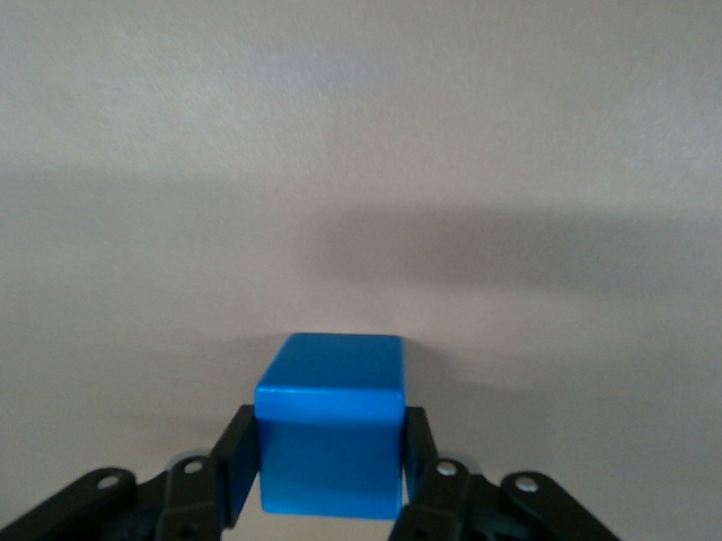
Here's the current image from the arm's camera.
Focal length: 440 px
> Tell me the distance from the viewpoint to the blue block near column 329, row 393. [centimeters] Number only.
14.0
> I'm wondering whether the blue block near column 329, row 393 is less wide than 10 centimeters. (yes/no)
Yes
